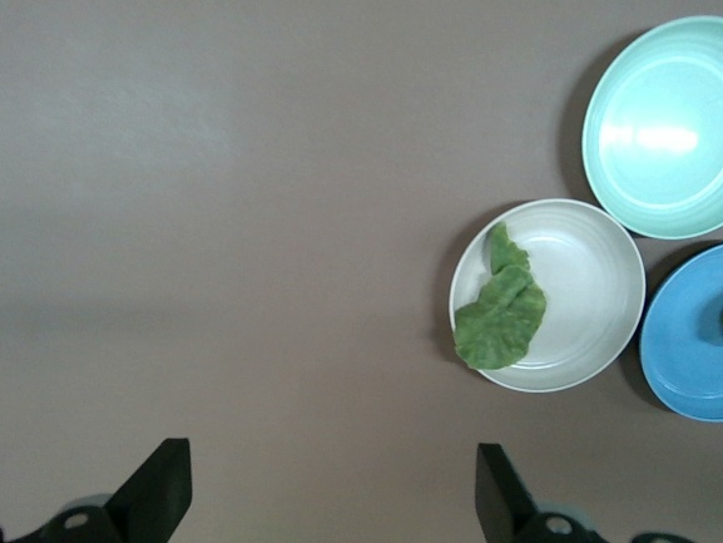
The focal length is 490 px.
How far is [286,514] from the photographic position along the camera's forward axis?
547 mm

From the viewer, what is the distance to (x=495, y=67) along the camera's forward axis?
1.497ft

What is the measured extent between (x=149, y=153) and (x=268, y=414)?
289 mm

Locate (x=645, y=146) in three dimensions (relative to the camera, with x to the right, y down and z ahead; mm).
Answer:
(277, -122, 471)

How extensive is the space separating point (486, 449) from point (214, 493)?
1.594 feet

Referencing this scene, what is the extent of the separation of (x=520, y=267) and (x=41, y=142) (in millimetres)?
470

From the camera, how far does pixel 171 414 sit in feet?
1.688

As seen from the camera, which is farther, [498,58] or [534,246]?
[534,246]

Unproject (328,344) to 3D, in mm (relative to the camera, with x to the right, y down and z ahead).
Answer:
(-34, 76, 506)

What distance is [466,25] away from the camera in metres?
0.448

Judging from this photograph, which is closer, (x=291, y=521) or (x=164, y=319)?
(x=164, y=319)

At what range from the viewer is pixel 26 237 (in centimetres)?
47.0

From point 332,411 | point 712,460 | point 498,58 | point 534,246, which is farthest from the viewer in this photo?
point 712,460

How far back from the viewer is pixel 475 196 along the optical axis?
481 millimetres

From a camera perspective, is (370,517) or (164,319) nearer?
(164,319)

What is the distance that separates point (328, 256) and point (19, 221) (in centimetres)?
29.9

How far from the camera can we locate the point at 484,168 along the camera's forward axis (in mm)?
475

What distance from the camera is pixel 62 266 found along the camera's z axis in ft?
1.566

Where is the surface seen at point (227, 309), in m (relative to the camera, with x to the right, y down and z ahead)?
(-0.136, 0.038, 0.493)

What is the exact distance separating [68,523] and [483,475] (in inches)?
4.14

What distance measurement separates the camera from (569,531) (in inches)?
3.94

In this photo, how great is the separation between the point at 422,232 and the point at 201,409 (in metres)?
0.299

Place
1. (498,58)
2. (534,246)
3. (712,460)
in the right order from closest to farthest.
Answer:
(498,58)
(534,246)
(712,460)
